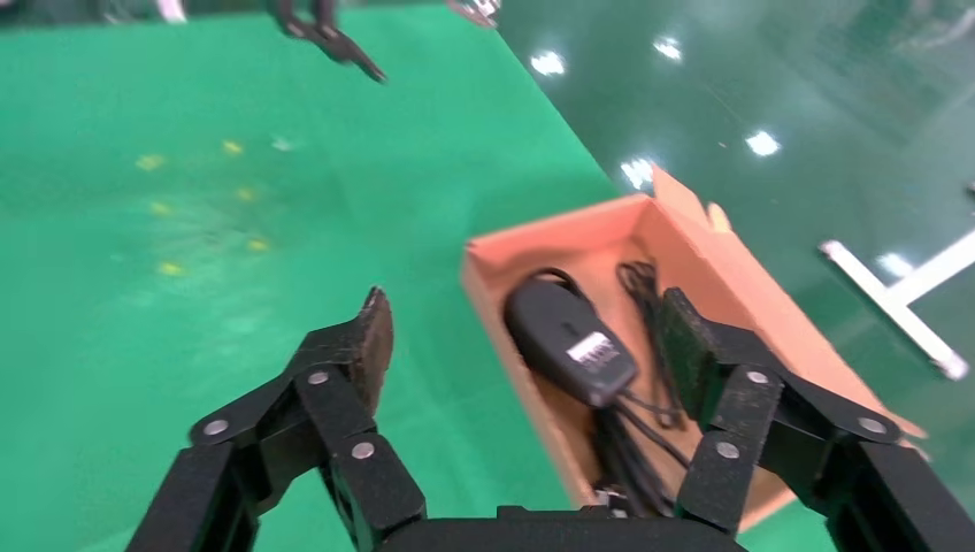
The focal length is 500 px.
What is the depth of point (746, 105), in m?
2.047
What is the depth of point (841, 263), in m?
1.548
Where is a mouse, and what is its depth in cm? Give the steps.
Pixel: (569, 339)
Opposite edges: (518, 287), (613, 399)
Size in pixels = √((613 - 518)² + (399 - 287)²) = 147 px
True size ≈ 10.1 cm
Depth = focal length × true size / size in pixels = 500 × 10.1 / 147 = 34.4 cm
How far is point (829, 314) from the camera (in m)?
1.444
